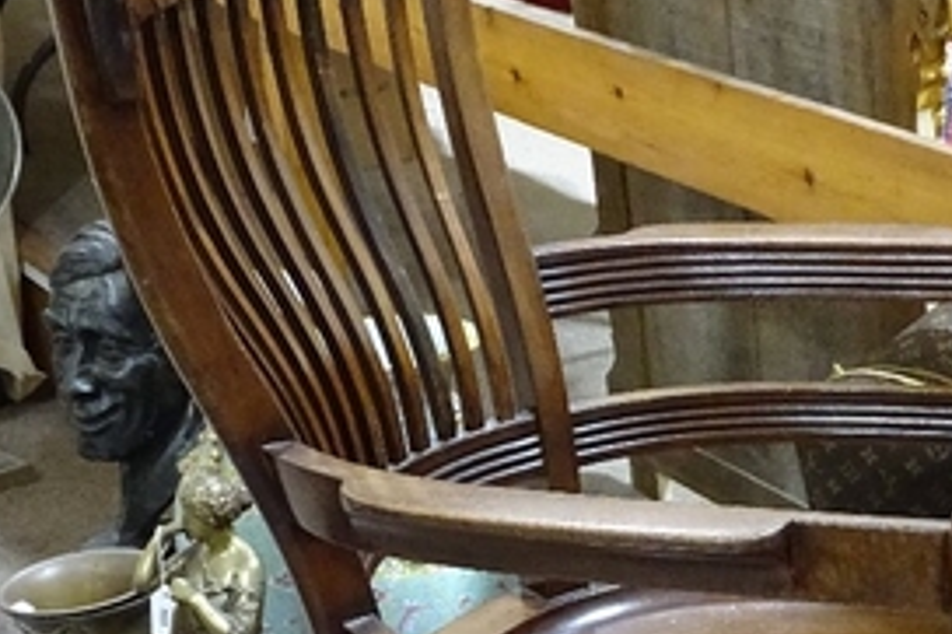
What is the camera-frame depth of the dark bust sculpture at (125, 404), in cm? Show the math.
Opposite edges: (61, 250), (170, 511)
Actual size across the line of sight ≈ 32.4 cm
Size in pixels = √((170 - 61)² + (511 - 250)²) = 283 px
Focal length ≈ 2060 px
Depth = focal length · actual size / size in pixels = 2060 · 32.4 / 283 = 235.8 cm
